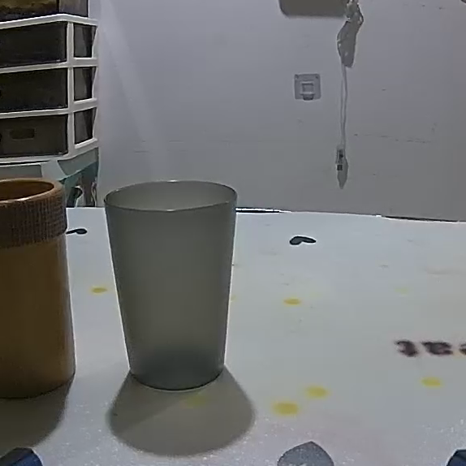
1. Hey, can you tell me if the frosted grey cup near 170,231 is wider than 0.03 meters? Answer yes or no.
Yes.
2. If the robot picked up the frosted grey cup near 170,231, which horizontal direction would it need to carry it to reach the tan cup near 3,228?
left
